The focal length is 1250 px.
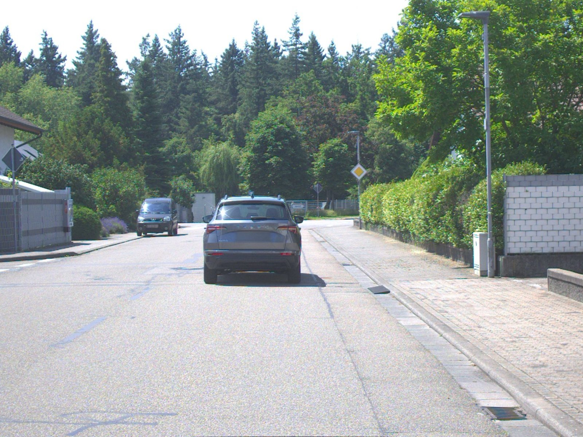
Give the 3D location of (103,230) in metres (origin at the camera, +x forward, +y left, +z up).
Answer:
(52.19, 7.86, -0.50)

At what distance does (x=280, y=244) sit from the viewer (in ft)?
71.5

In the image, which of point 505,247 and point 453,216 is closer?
point 505,247

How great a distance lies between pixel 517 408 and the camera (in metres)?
9.27

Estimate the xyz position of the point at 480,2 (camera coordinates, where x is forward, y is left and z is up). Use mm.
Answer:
(25484, -3850, 4378)

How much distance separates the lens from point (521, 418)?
28.9 ft

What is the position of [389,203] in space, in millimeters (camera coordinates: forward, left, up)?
(47213, -3713, 585)

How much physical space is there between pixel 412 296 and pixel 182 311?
13.1 feet

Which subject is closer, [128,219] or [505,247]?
[505,247]

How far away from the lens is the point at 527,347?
12.3 meters

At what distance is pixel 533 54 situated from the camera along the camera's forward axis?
24907mm

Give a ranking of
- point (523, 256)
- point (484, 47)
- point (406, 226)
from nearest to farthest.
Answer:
point (523, 256) → point (484, 47) → point (406, 226)

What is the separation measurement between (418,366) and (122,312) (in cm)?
627

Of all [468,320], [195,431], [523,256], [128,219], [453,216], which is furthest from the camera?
[128,219]

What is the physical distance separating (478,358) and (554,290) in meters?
7.69

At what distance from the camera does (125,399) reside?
370 inches

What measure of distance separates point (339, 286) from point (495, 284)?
9.57ft

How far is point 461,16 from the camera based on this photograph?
2736 cm

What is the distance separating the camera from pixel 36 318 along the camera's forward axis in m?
15.9

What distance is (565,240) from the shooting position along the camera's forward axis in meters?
22.7

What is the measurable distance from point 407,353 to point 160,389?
10.5 ft

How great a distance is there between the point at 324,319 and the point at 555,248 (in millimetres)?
8399

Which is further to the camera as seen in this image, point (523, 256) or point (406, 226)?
point (406, 226)
